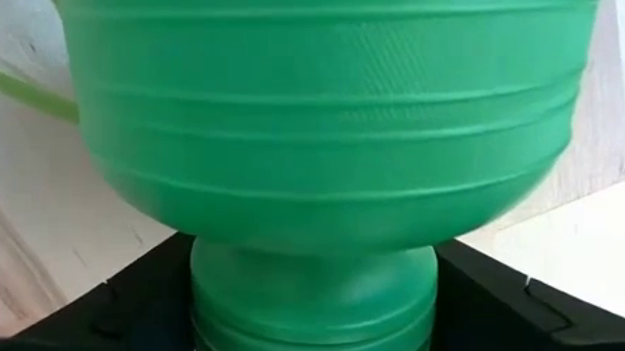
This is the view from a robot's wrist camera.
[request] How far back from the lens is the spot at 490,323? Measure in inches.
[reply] About 3 in from the camera.
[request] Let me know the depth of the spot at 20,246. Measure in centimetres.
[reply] 12 cm.
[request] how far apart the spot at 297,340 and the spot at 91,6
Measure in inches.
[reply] Somewhere around 2 in.
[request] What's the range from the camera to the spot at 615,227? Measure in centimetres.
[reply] Its depth is about 15 cm.
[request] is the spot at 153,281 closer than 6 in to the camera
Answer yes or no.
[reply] Yes
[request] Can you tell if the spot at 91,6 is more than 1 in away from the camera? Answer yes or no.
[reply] Yes
